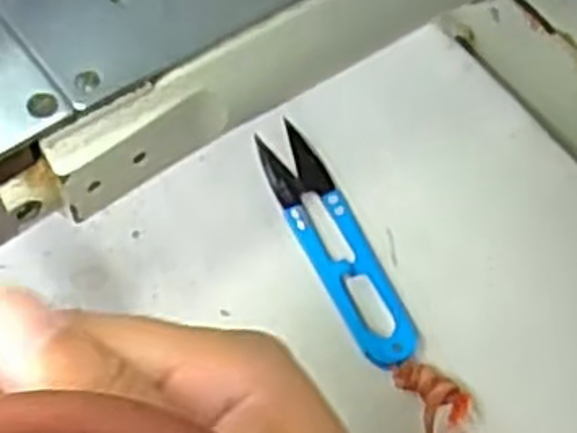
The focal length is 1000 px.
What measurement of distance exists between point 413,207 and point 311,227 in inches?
1.51

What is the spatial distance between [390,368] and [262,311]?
1.90 inches

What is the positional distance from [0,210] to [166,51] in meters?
0.052

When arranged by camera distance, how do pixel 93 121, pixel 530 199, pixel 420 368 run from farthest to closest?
pixel 530 199
pixel 420 368
pixel 93 121

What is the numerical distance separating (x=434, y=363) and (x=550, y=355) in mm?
39

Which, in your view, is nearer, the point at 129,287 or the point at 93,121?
the point at 93,121

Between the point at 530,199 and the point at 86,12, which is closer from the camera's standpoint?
the point at 86,12

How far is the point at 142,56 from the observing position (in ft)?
0.747

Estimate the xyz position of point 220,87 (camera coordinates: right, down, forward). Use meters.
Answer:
(-0.016, -0.031, 0.239)

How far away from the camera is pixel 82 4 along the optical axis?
0.766 ft

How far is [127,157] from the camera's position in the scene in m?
0.239

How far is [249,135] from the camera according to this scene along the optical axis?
0.376 metres

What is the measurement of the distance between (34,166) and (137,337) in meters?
0.046

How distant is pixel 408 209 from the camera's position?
36.1cm

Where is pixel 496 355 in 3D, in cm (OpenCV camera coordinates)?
(7.1, 4.7, 33.7)

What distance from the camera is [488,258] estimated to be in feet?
1.154

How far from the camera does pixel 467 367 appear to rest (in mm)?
336

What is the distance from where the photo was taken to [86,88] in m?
0.223

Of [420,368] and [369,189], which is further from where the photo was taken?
[369,189]

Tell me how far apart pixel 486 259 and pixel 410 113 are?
6.5 cm

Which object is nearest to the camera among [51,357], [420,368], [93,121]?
[51,357]

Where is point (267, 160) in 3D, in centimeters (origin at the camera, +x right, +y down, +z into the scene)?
(-0.8, -2.1, 37.1)

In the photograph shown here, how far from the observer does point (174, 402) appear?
0.213 m
